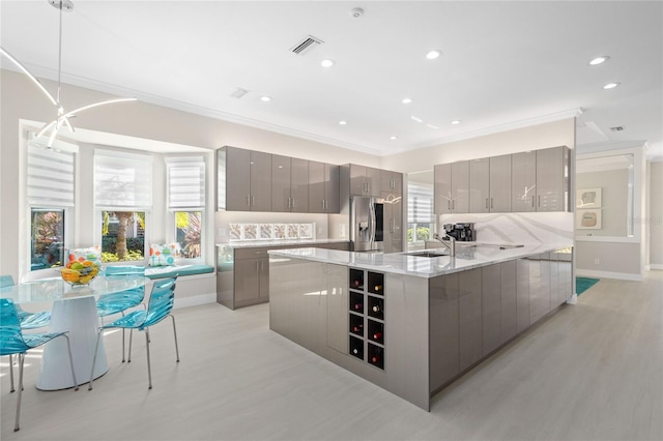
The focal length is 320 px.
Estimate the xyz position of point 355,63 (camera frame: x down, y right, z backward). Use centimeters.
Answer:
(-163, 25, -335)

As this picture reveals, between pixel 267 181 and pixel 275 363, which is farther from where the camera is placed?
pixel 267 181

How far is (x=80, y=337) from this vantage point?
8.12 feet

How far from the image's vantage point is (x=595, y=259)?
7227mm

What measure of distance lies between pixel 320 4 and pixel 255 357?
2.97m

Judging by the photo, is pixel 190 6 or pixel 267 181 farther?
pixel 267 181

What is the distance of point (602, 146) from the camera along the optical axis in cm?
692

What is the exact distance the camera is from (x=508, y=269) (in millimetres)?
3000

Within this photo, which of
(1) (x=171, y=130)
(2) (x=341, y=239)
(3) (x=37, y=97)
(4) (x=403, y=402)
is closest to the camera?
(4) (x=403, y=402)

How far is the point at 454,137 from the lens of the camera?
5914 mm

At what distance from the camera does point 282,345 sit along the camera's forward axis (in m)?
3.17

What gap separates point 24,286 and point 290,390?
2.31 meters

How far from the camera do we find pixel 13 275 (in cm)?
335

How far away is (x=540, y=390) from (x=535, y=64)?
10.1ft

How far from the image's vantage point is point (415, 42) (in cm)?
296

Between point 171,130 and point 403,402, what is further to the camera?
point 171,130

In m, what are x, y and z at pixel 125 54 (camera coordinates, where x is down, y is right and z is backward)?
(-1.63, -2.02, -3.16)

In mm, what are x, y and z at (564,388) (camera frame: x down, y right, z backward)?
(1229, 1698, -2348)

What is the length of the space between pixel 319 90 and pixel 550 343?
3.79 m

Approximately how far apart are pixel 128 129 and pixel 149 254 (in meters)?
1.80

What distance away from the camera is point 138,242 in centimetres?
477

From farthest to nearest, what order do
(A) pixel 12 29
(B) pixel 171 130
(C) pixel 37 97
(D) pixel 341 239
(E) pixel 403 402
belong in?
(D) pixel 341 239, (B) pixel 171 130, (C) pixel 37 97, (A) pixel 12 29, (E) pixel 403 402

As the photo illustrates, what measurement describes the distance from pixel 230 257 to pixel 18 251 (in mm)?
2208
